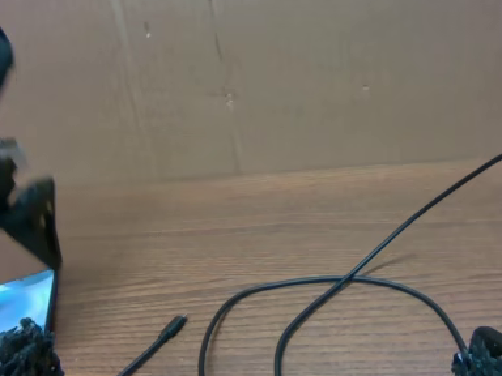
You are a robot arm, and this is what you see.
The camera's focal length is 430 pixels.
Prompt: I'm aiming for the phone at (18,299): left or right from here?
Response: Pretty sure it's left.

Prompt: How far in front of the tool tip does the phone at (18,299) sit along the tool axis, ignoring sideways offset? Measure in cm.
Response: Still 26.9 centimetres.

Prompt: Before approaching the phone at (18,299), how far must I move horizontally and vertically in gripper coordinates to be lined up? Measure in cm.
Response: Go 24.9 centimetres left and 20.4 centimetres down.

